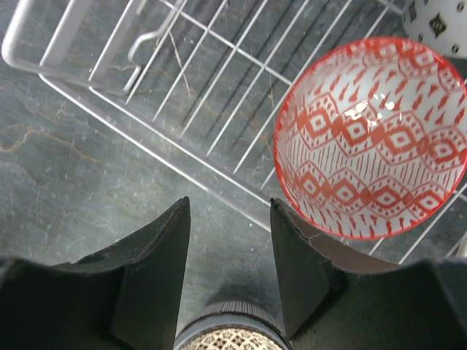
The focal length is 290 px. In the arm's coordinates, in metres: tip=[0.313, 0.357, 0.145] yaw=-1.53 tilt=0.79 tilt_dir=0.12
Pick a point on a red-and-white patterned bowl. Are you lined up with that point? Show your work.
Red-and-white patterned bowl: pixel (370, 140)
Spot straight below the gripper: (241, 179)
Error right in the image ≈ 0.093 m
Error up in the image ≈ 0.036 m
Image right, in the arm's axes = (cos(yaw), sin(yaw)) = (cos(-1.53), sin(-1.53)) = (0.041, -0.999)
Image up, in the arm's axes = (-sin(yaw), cos(yaw)) = (0.999, 0.041)
Move = error right × image right + error up × image up = 0.093 × (0.041, -0.999) + 0.036 × (0.999, 0.041) = (0.040, -0.091) m
Target = tip + move = (0.313, 0.357) + (0.040, -0.091) = (0.353, 0.266) m
Length of the move = √(0.040² + (-0.091)²) = 0.099 m
Lined up (within 0.02 m)? 0.099 ≥ 0.02, so no
